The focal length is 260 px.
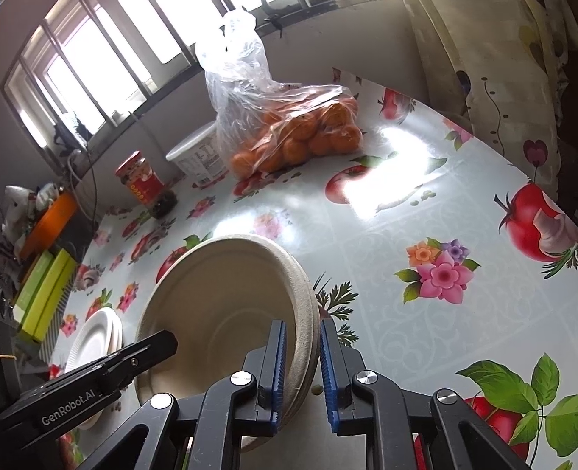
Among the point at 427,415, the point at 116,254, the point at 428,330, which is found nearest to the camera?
the point at 427,415

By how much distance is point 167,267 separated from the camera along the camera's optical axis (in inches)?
12.69

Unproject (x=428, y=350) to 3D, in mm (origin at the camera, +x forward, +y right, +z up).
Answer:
(122, 80, -64)

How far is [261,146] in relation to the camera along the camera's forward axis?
345 mm

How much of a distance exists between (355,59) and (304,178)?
0.384 metres

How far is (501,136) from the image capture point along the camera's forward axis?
26.9 cm

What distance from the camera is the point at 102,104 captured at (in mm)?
502

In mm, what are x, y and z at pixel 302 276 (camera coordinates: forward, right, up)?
(119, 6, -19)

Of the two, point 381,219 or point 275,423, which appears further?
point 381,219

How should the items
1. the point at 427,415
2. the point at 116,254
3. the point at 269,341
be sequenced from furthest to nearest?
the point at 116,254 → the point at 269,341 → the point at 427,415

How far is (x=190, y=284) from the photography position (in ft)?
0.574

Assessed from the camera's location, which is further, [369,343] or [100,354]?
[100,354]

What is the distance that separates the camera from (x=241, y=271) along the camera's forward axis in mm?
166

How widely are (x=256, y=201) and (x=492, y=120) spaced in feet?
1.203

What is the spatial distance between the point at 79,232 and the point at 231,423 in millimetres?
893

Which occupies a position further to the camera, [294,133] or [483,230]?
[294,133]

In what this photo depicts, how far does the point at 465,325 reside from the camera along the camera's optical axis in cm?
12.0

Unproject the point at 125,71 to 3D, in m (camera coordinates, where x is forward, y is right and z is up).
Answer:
(0.489, -0.432, 0.443)

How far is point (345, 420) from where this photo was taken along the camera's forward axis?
60 millimetres

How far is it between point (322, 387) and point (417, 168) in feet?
0.707

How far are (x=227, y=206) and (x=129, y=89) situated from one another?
1.808 feet

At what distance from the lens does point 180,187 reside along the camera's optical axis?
1.815ft

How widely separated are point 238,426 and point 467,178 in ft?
0.798
